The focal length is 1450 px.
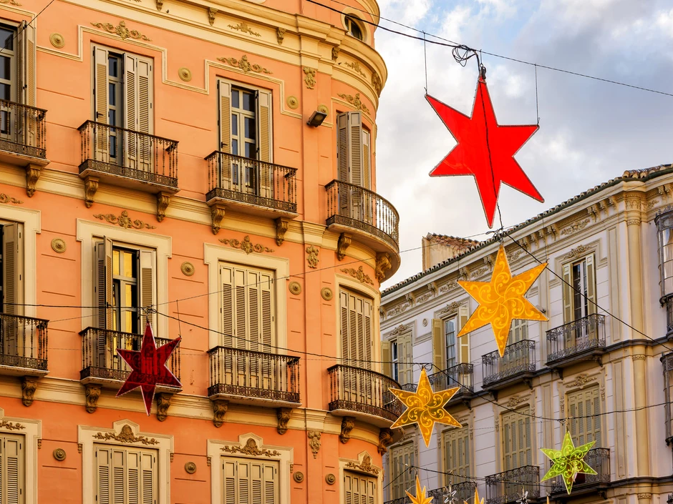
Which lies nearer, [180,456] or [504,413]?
[180,456]

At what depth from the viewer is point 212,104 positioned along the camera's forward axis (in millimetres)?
27622

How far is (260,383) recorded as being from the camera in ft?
86.3

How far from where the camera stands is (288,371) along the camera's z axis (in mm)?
26762

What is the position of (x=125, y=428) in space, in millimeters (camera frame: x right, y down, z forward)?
(-3606, 3025, 24808)

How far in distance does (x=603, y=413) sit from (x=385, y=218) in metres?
12.7

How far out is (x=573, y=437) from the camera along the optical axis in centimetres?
4046

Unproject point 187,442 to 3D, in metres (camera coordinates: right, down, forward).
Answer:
(-2.61, 3.36, 25.50)

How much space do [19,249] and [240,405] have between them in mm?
4884

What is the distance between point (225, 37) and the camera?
28.1 m

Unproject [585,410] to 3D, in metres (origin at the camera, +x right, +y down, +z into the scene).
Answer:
(6.91, 4.41, 40.11)

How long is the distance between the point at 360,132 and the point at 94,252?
21.8 feet

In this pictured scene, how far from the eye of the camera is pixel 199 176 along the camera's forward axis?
26.9 metres

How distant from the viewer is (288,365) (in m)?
26.8

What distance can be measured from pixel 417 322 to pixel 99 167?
23899 mm

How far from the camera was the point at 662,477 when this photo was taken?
37687mm

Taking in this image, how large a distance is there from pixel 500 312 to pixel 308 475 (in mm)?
6230

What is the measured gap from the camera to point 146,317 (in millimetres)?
25571

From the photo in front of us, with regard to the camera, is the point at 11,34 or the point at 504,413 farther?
the point at 504,413

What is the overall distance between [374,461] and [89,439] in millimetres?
6526
